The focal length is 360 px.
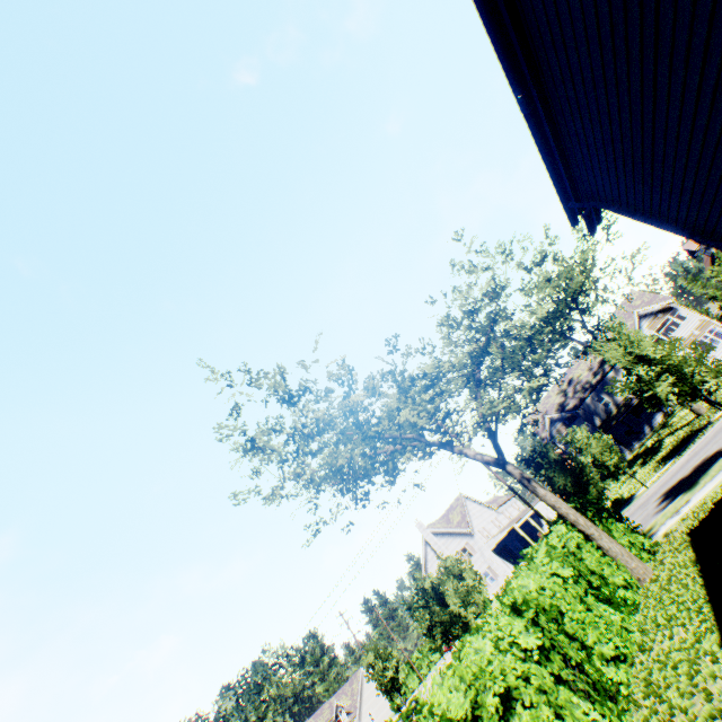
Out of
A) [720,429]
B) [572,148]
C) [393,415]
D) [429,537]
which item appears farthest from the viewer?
[429,537]

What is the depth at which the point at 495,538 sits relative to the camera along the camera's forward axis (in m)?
44.8

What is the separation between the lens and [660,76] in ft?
14.7

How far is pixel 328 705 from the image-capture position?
190 feet

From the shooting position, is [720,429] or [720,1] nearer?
[720,1]

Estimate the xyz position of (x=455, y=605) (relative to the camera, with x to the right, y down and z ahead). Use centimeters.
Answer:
(600, 1555, 2298)

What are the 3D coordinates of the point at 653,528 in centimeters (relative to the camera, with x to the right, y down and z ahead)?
(1379, 789, 1700)

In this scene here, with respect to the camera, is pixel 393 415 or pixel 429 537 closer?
pixel 393 415

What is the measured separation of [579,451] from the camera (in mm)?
28766

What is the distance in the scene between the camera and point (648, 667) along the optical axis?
6.95m

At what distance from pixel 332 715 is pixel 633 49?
78.1 m

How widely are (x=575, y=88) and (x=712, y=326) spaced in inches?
1746

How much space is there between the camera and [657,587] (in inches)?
378

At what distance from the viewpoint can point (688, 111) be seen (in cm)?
475

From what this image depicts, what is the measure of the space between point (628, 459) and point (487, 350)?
33.0 m

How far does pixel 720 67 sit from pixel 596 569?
11808 mm

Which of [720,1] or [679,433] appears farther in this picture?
[679,433]

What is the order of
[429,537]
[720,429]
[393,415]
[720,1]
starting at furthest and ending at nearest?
[429,537]
[720,429]
[393,415]
[720,1]

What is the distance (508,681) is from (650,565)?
8993 mm

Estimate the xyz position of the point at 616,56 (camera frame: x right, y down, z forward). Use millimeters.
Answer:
(3252, -3869, 4594)

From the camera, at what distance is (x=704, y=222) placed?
7.01 metres

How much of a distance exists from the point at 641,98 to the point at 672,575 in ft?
36.8

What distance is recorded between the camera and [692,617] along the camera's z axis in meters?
7.07
